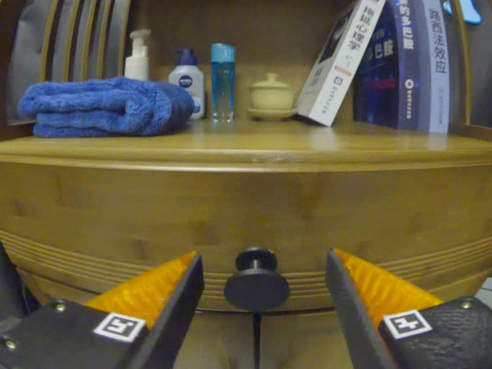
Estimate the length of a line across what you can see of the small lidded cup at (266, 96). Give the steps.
Real size ~ 6.9 cm
Edge pixels: (249, 96), (295, 96)
Size in pixels = 295 - 249 = 46 px
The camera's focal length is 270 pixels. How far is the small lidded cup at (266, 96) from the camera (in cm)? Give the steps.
Depth = focal length * real size / size in pixels = 270 * 6.9 / 46 = 40.5 cm
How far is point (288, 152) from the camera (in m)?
0.169
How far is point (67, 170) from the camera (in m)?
0.151
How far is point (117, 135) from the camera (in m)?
0.226
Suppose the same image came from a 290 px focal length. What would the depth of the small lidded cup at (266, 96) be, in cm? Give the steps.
Depth = focal length * real size / size in pixels = 290 * 6.9 / 46 = 43.5 cm
